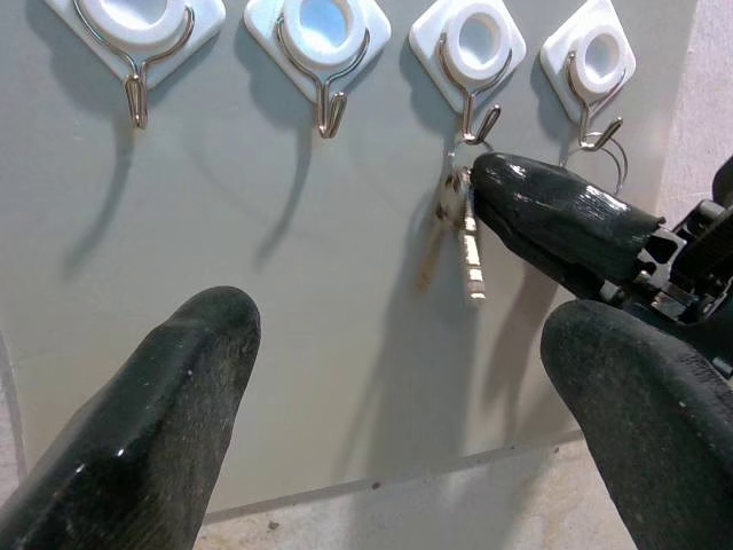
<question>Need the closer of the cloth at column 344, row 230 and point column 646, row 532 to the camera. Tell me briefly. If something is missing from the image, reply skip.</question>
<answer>skip</answer>
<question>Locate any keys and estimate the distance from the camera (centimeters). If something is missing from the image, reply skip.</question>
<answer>column 464, row 229, 18.2 cm</answer>
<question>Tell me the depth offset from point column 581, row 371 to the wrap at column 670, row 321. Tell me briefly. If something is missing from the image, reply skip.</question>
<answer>skip</answer>
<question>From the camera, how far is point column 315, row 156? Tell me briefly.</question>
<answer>Looks like 17.4 cm.</answer>
